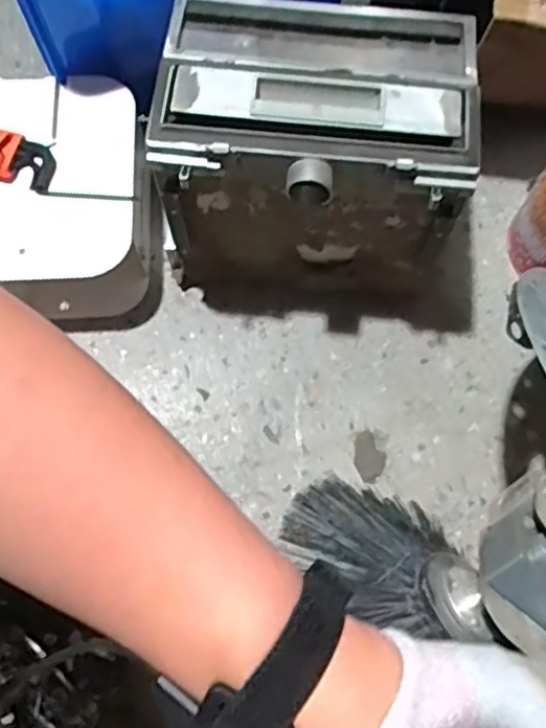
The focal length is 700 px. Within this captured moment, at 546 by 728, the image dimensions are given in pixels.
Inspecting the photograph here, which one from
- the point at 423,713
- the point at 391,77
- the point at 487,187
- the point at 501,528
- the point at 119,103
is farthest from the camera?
the point at 119,103

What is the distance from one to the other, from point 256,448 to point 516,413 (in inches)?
11.13

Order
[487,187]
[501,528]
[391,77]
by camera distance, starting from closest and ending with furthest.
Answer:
1. [501,528]
2. [391,77]
3. [487,187]

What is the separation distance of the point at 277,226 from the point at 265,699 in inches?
18.81

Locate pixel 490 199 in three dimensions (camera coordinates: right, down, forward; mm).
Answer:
(265, -201, 836)

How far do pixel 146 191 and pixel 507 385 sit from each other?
1.491 ft

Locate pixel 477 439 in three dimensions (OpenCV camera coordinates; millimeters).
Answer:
(218, 81, 744)

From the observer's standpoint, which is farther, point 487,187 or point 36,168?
point 487,187

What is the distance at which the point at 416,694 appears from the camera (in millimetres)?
265

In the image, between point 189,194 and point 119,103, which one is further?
point 119,103

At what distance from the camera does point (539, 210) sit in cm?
71.5

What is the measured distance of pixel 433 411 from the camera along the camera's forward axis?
756 millimetres

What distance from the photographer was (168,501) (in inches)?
10.64

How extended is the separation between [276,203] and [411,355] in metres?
0.257

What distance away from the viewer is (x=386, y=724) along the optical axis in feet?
0.843

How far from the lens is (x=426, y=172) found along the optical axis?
0.550 m

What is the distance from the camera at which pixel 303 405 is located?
762 millimetres

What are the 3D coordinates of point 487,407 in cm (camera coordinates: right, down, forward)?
(23.4, 4.7, 75.6)

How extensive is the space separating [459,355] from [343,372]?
133 mm

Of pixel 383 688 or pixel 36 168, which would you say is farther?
pixel 36 168

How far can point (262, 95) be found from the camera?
1.892 ft

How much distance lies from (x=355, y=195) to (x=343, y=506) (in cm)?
28.1

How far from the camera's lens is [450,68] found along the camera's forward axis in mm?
592
